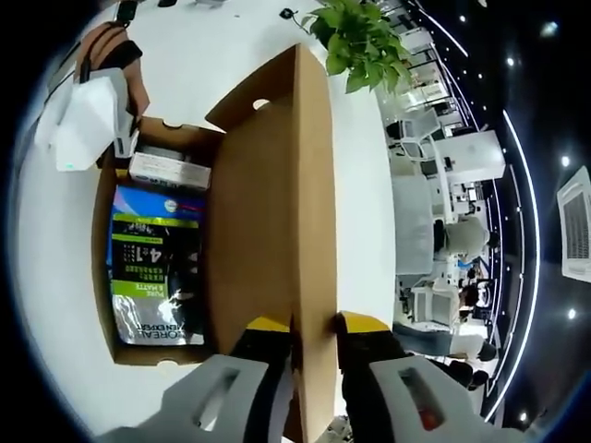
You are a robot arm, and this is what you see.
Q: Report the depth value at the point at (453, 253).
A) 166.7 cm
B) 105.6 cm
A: A
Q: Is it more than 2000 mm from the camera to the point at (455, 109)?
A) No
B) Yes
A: B
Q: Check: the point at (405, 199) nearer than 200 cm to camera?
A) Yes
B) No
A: A
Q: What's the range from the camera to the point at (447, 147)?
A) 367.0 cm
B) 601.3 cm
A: A
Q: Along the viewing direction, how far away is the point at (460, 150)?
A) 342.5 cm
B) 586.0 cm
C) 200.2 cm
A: A
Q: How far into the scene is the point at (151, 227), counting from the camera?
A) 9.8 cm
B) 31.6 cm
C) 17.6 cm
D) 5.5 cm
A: C
